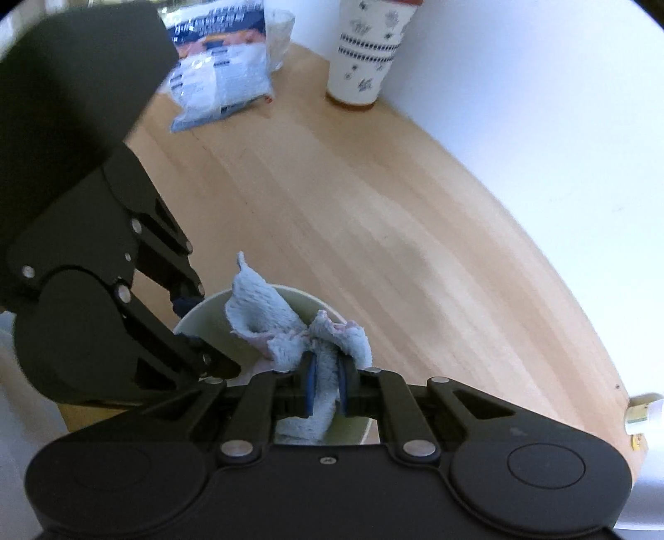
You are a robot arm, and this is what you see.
1. Depth to pixel (389, 55), please. Report lengths in centimetres. Format: JSON
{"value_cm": 24.5}
2. Quick check: how far is the bowl @ (299, 297) from the white patterned cup @ (365, 50), in centimetres? Format: JSON
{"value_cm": 26.4}
3. Relative to the camera, is the bowl @ (299, 297) farther off than the white patterned cup @ (365, 50)? Format: JSON
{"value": false}
4. Which object, the bunched cloth @ (291, 332) or the blue-and-white plastic packet @ (224, 67), has more distance to the camera? Format: JSON
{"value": "blue-and-white plastic packet"}
5. what's the real distance the blue-and-white plastic packet @ (224, 67) to the bunched cloth @ (291, 332)
Report lengths in centimetres. Format: JSON
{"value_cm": 28.2}
6. Of pixel (350, 204) and pixel (111, 280), which is a longer way from the camera? Format: JSON
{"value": "pixel (350, 204)"}
